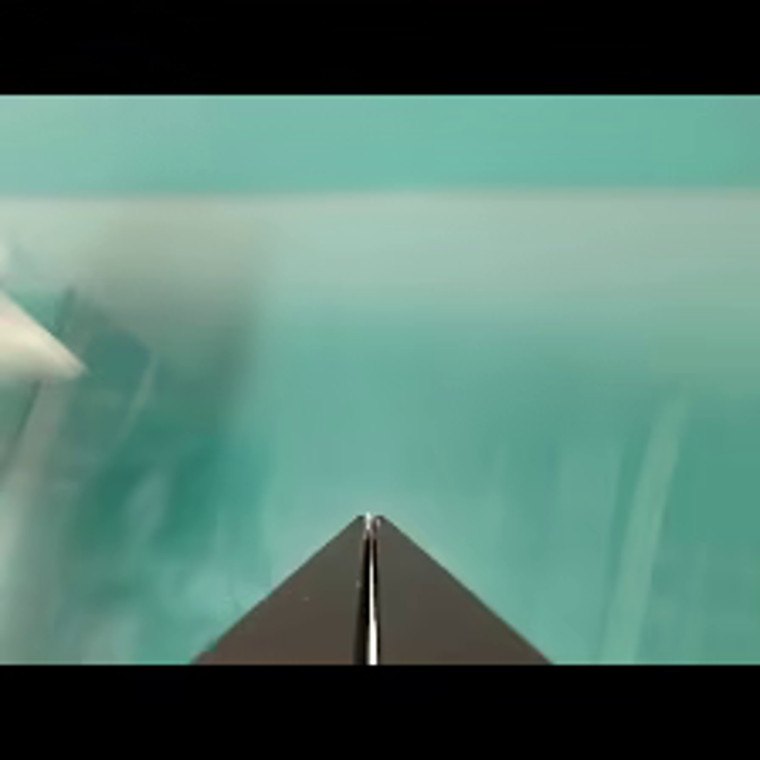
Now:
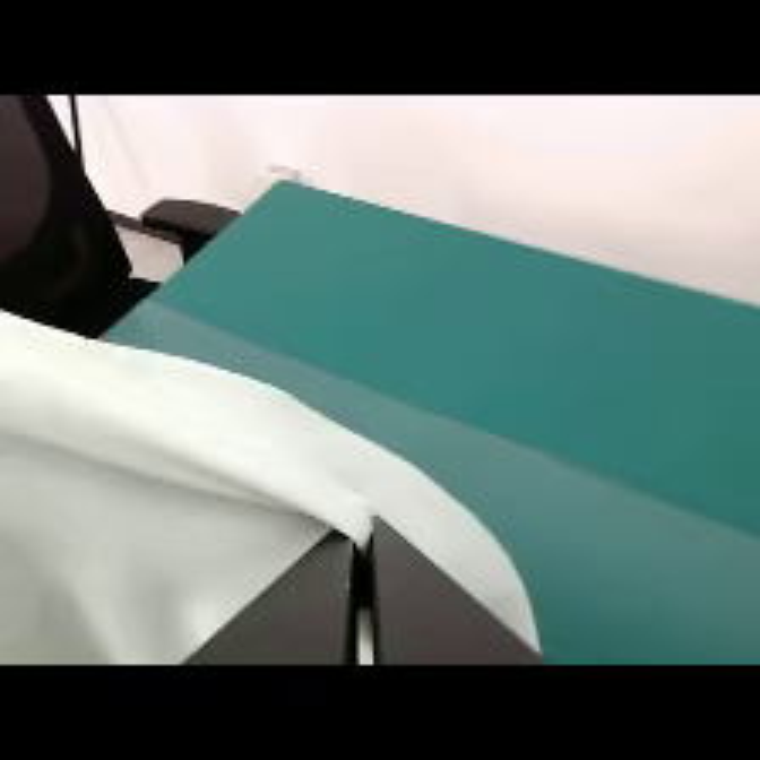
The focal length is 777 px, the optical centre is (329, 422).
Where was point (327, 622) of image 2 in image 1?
on the gripper
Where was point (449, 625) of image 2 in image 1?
on the gripper
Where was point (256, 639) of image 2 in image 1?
on the gripper
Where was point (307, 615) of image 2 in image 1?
on the gripper
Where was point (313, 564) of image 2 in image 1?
on the gripper
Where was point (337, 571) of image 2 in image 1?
on the gripper
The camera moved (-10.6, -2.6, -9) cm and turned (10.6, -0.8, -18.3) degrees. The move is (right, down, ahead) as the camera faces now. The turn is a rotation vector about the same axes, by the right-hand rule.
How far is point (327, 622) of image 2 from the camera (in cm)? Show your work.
Same point in image 1: it moves with the camera, so can't triangulate
Depth by eye ≈ 11.6 cm
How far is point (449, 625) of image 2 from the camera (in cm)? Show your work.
Same point in image 1: it moves with the camera, so can't triangulate
Depth by eye ≈ 11.3 cm
